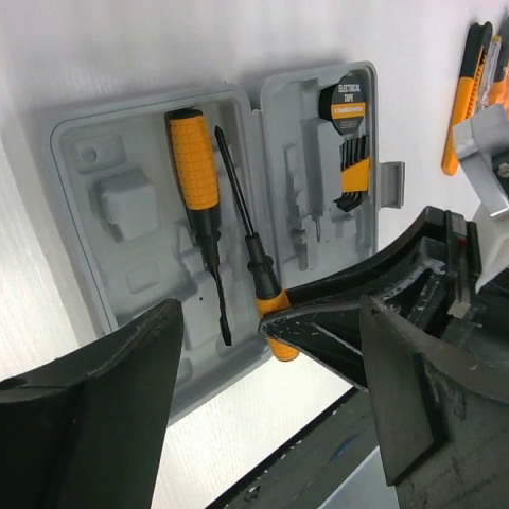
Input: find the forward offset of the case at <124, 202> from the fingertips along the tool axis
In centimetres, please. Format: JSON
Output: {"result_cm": 8.5}
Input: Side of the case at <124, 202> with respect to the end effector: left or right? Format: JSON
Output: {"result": "left"}
